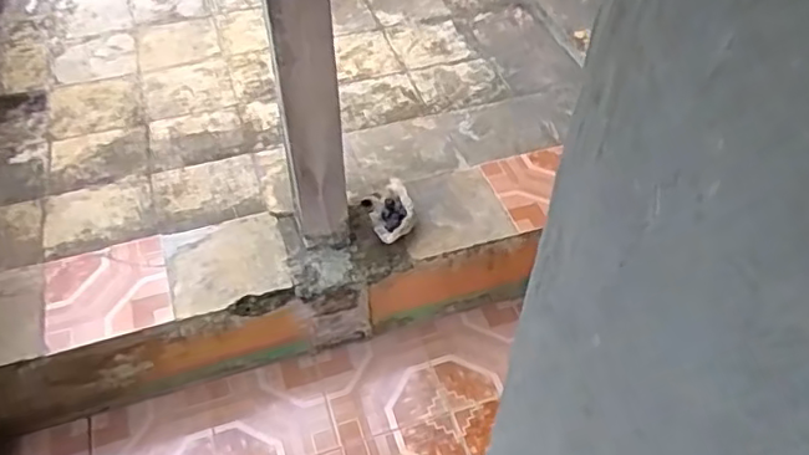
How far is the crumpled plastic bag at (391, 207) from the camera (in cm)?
189.8
